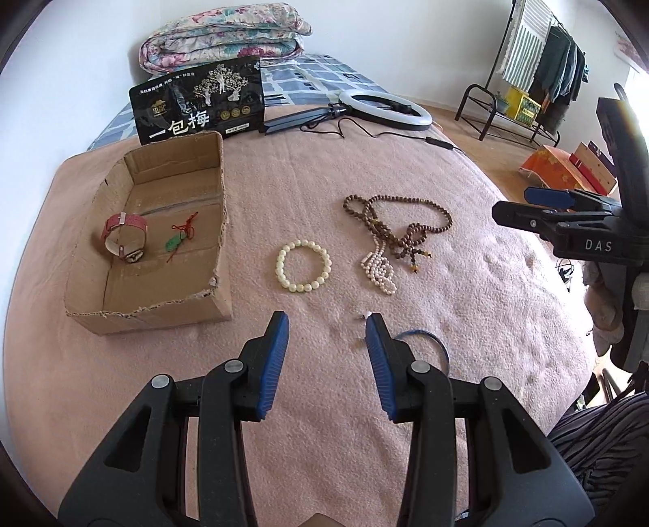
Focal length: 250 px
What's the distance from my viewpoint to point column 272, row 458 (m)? 0.149 metres
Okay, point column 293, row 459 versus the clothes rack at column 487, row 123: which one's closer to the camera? point column 293, row 459
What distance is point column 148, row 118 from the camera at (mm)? 285 millimetres
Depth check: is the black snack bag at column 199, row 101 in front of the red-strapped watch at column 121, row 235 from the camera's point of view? no
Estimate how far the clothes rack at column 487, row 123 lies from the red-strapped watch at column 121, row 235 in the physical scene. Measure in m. 2.019 metres
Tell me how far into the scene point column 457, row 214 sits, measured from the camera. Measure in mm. 346 millimetres
